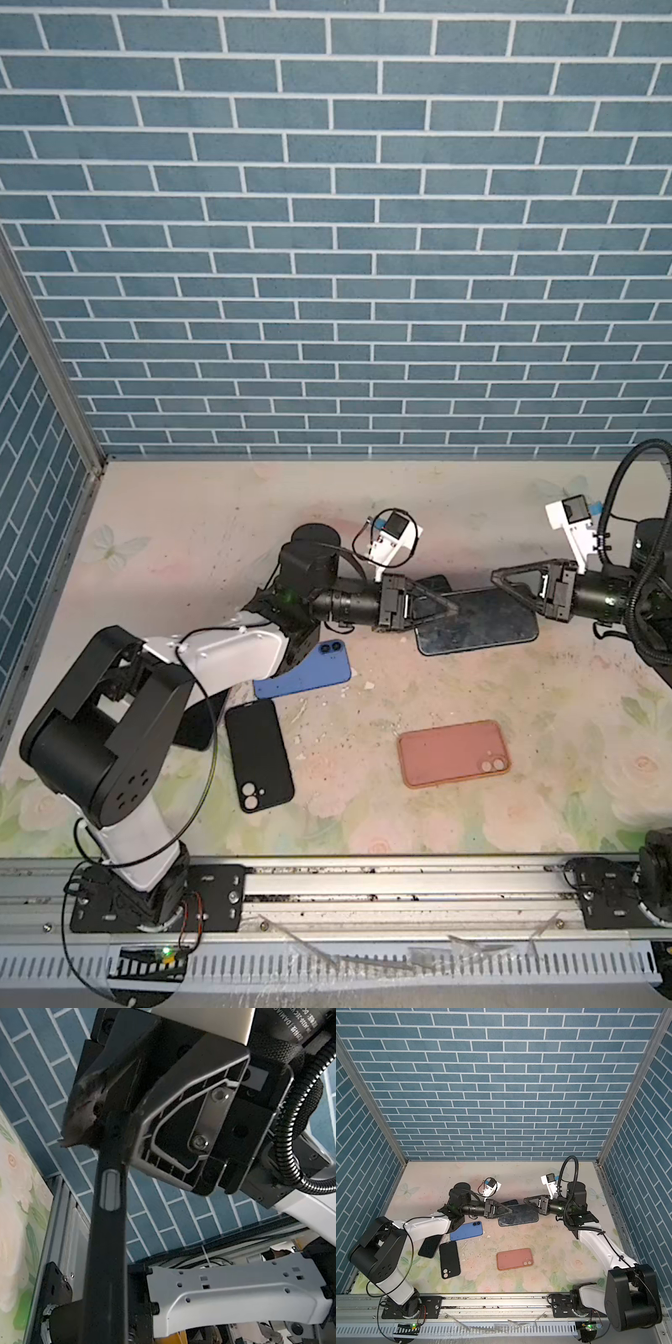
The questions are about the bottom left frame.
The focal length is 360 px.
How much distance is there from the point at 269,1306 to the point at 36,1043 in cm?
48.7

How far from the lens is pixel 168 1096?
0.147m

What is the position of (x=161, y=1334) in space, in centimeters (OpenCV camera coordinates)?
(-1.2, 16.8, 42.6)

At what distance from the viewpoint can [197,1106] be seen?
0.522 feet

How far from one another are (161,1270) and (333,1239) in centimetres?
18.9

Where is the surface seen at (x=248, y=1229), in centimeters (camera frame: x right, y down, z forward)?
(15.9, 10.7, 83.3)

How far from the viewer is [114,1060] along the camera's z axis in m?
0.144

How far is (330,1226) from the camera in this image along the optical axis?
0.346 metres

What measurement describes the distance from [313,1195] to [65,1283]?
15.05 inches

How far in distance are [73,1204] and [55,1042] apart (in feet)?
0.978

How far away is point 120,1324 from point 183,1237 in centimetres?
76.3

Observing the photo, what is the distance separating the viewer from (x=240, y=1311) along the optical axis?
1.439ft

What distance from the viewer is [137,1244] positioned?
82.7 cm

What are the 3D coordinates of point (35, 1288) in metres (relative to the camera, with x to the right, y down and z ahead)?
(-0.183, 0.144, 0.474)

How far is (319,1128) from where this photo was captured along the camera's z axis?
727mm

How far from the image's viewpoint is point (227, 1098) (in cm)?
15.3

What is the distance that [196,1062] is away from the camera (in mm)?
149
